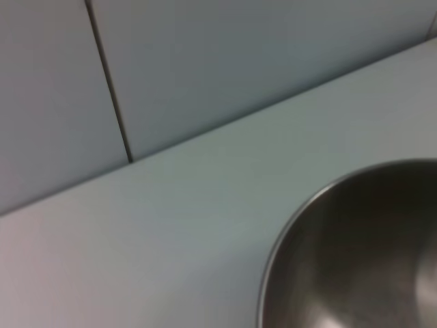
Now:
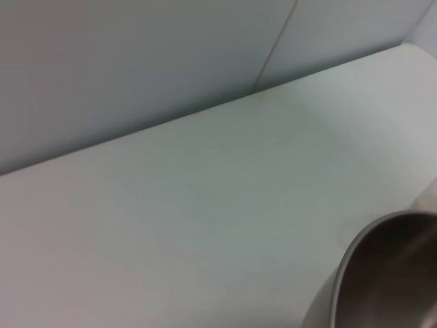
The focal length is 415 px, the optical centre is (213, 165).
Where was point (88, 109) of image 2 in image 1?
[272, 69]
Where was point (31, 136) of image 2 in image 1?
[232, 95]
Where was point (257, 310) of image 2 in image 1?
out of view
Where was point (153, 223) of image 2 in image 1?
[337, 156]
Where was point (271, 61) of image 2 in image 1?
out of view
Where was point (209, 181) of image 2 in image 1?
[385, 120]
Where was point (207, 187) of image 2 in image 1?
[384, 125]
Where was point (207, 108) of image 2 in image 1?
[375, 60]
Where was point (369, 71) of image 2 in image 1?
out of view
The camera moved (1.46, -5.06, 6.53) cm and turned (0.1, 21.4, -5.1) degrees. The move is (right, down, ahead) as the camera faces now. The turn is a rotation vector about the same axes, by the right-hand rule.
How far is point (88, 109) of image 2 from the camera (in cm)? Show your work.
In image 1: (272, 69)
Lens distortion: small
Corrected for the turn = (272, 69) rotated by (-0.1, -21.4, 5.1) degrees = (124, 67)
Shift in y = 67 - 109 = -42 px
Pixels from centre = 67 - 165 = -98 px
Depth = (focal length * move down - pixels from centre * move ahead) / shift = (415 * (-5.06) - (-98) * 6.53) / (-42) = (-2099.9 - (-639.94)) / (-42) = -1459.96 / (-42) = 34.8 cm
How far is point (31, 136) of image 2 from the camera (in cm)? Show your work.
In image 1: (232, 95)
Lens distortion: small
Corrected for the turn = (232, 95) rotated by (-0.1, -21.4, 5.1) degrees = (79, 87)
Shift in y = 87 - 136 = -49 px
Pixels from centre = 87 - 165 = -78 px
Depth = (focal length * move down - pixels from centre * move ahead) / shift = (415 * (-5.06) - (-78) * 6.53) / (-49) = (-2099.9 - (-509.34)) / (-49) = -1590.56 / (-49) = 32.5 cm
